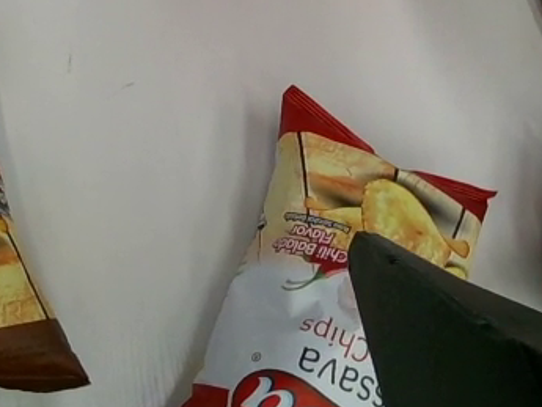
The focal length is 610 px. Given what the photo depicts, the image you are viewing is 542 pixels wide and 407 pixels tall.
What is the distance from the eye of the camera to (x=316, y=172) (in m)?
0.394

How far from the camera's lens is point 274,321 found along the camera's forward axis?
0.360m

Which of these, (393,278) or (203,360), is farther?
(203,360)

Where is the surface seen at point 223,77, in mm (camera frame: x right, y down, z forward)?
(-37, -98, 475)

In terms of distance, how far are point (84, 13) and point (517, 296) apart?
40.0 centimetres

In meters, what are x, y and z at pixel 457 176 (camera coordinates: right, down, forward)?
(0.151, -0.023, 0.526)

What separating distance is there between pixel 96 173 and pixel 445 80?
1.054ft

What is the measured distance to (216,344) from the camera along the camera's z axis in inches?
14.58

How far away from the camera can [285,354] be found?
13.55 inches

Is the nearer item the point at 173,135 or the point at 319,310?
the point at 319,310

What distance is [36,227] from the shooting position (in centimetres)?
38.4

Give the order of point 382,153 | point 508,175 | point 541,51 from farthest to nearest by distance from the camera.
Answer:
point 541,51
point 508,175
point 382,153

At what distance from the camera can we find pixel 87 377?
0.331 metres

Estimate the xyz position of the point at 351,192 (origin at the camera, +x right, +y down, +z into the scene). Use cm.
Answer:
(4.8, -0.7, 39.2)

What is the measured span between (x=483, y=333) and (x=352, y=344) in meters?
0.262

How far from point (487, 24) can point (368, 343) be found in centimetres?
53.4

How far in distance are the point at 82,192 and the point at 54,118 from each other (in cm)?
5.8

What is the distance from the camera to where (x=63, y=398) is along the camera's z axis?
0.357 m

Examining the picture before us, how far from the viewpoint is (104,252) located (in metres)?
0.395

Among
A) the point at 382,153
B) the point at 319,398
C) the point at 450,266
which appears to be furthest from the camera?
the point at 382,153

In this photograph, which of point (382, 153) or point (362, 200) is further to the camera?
point (382, 153)

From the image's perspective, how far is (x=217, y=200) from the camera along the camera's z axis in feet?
1.437

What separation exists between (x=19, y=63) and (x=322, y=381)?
11.57 inches
